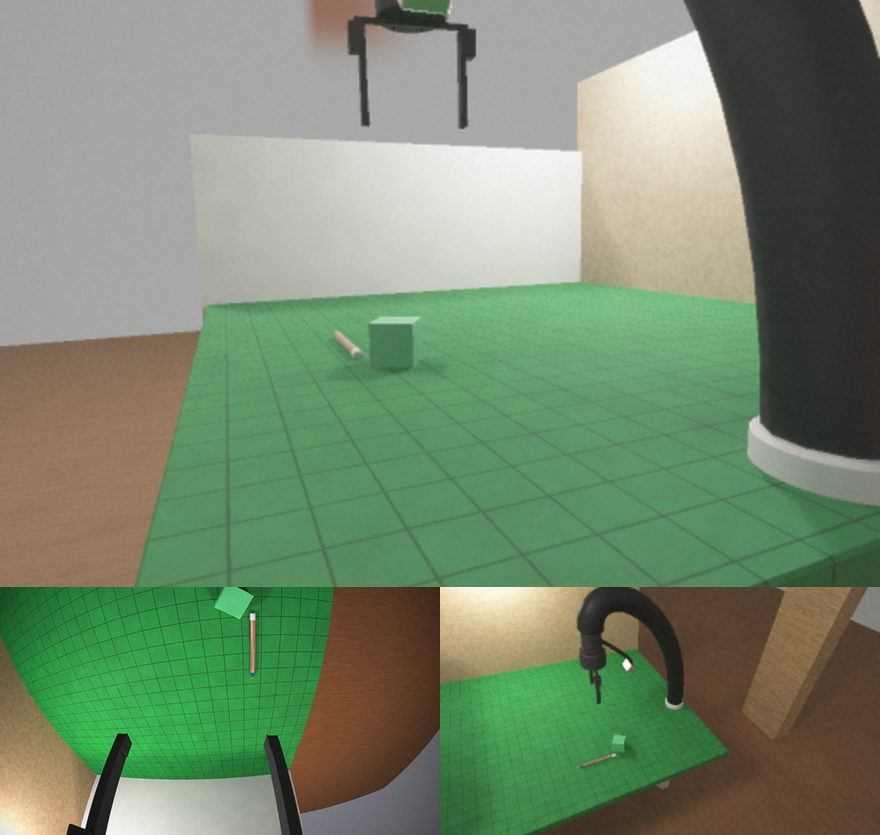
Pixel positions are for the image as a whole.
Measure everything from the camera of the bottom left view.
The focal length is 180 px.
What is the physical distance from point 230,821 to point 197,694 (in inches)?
18.95

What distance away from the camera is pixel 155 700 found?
0.44 meters

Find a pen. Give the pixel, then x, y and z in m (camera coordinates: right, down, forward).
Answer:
(252, 643), at (0.064, -0.133, 0.336)

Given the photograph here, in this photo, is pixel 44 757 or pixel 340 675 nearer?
pixel 44 757

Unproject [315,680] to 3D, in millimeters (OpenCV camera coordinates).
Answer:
(237, -75, 406)

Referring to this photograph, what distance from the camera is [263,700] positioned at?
17.61 inches

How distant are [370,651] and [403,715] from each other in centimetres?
136.7

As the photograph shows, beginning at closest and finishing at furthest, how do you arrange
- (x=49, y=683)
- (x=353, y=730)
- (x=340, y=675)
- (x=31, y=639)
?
(x=31, y=639) → (x=49, y=683) → (x=340, y=675) → (x=353, y=730)

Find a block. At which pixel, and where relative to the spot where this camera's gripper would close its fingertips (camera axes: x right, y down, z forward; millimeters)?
(233,601), offset (40, -195, 114)

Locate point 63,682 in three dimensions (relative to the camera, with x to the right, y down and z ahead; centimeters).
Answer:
(-45.0, -8.4, 38.6)

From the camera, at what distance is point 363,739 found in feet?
5.60

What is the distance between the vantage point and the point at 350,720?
1485 mm

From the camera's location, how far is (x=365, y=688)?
1.22 meters

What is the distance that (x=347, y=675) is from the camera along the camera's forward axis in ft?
3.75

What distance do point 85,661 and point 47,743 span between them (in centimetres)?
43.6

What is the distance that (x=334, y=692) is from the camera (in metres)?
1.25

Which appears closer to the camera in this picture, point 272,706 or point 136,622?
point 136,622

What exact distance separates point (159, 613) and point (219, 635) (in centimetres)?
12.4

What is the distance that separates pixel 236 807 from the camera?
0.62m
